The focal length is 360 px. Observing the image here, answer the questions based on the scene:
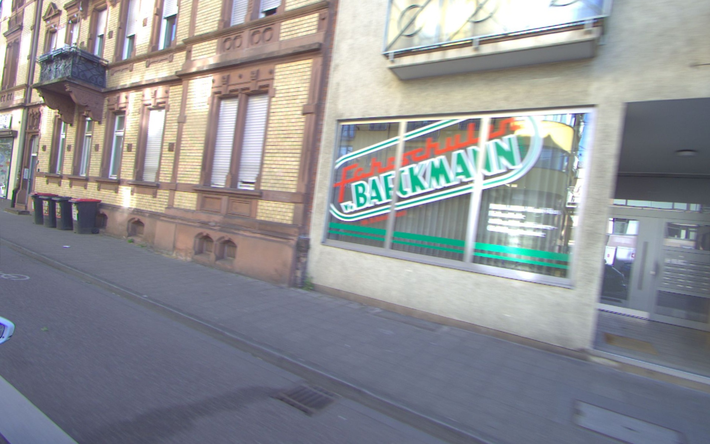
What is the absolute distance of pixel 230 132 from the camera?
878 cm

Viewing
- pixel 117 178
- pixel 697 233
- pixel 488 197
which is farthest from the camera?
pixel 117 178

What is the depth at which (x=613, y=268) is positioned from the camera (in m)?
8.15

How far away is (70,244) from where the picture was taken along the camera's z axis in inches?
374

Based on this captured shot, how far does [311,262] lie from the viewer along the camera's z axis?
7154mm

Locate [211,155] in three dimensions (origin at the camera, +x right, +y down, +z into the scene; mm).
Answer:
(-3580, -1809, 8989)

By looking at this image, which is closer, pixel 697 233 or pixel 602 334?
pixel 602 334

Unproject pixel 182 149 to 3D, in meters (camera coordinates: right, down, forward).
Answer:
(-4.52, -2.05, 9.47)

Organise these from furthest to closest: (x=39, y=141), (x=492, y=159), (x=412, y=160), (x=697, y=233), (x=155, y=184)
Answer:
(x=39, y=141), (x=155, y=184), (x=697, y=233), (x=412, y=160), (x=492, y=159)

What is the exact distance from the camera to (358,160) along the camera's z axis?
7.20 m

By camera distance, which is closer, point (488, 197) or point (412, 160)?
point (488, 197)

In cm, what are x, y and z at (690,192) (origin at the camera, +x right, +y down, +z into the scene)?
(687, -77, 751)

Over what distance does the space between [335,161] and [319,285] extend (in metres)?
2.34

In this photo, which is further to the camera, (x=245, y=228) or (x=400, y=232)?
(x=245, y=228)

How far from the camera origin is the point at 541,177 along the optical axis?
17.9ft

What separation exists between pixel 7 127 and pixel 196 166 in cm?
1466

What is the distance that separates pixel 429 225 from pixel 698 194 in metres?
5.84

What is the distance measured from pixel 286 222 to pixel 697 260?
329 inches

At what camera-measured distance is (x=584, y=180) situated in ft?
15.9

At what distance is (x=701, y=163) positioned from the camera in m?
6.65

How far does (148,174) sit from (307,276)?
697 cm

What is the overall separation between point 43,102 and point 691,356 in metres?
21.0

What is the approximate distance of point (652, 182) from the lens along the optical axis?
25.8 feet
